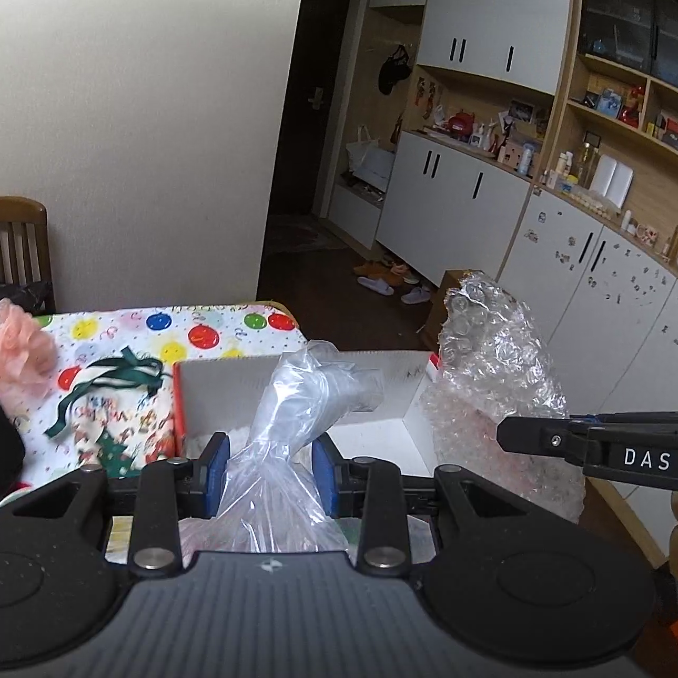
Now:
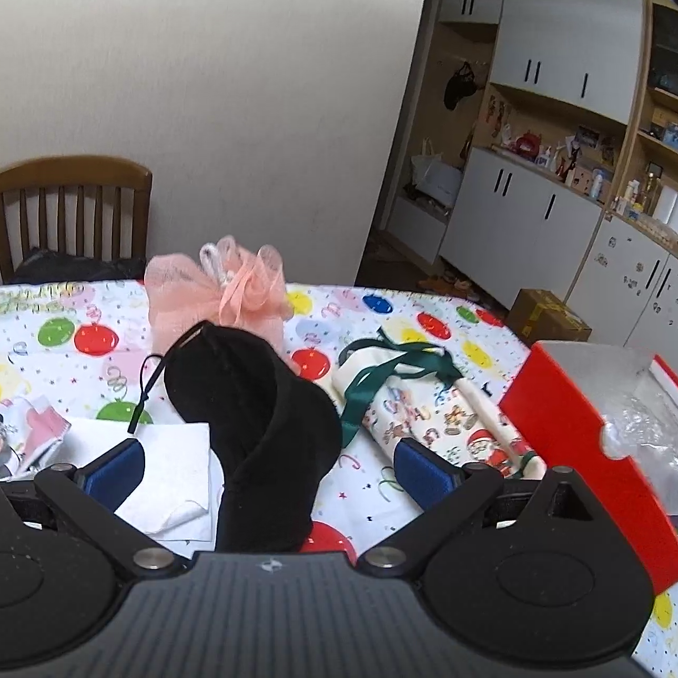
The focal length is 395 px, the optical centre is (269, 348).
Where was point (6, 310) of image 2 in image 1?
out of view
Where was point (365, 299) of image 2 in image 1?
[149, 318]
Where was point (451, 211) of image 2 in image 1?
[385, 195]
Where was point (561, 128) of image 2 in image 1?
[494, 104]
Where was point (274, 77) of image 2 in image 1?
[149, 102]
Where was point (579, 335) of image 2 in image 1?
hidden
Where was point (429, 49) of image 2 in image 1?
[361, 35]
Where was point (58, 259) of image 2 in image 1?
out of view
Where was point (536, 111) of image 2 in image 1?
[468, 89]
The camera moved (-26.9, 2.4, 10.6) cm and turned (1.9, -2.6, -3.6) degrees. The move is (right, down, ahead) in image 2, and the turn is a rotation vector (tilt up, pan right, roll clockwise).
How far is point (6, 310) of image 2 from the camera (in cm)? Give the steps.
In image 1: out of view, so can't triangulate
Estimated depth ≈ 33.5 cm
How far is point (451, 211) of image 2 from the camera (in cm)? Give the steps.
In image 1: (385, 195)
Lens distortion: too large to triangulate
Estimated depth ≈ 234.8 cm
